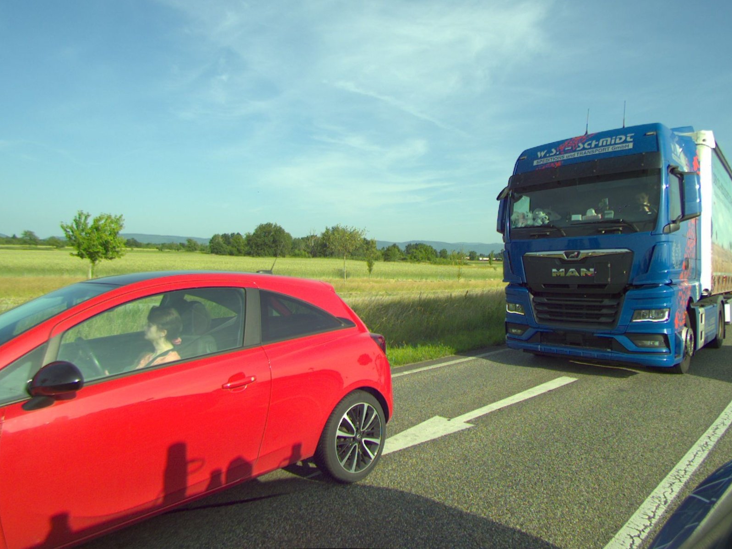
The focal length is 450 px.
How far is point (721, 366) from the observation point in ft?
24.9

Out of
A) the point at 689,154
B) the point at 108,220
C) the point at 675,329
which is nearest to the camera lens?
the point at 675,329

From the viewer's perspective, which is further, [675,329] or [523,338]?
[523,338]

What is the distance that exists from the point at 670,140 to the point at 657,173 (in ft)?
2.51

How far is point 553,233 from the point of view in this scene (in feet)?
24.1

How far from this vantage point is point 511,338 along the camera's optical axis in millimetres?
7927

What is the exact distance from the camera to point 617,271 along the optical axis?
6738 mm

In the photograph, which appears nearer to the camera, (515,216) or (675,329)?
(675,329)

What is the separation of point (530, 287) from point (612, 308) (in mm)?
1563

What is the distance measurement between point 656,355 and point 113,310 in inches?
269

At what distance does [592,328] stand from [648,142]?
2.70 metres

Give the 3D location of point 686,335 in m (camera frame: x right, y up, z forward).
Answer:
(4.86, -0.90, 7.23)

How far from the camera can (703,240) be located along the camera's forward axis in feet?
27.6

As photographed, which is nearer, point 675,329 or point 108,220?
point 675,329

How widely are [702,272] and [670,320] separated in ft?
6.40

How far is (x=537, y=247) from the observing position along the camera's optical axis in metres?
7.53

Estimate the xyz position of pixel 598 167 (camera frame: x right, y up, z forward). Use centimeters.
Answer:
(345, 153, 698)

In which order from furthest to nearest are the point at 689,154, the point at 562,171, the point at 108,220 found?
the point at 108,220 → the point at 689,154 → the point at 562,171

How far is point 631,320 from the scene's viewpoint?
21.9ft

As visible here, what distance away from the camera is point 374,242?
163ft

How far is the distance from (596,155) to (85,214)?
2577cm

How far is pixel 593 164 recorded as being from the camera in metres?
7.17

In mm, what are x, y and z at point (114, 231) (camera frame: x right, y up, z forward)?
(-13766, 2251, 24080)
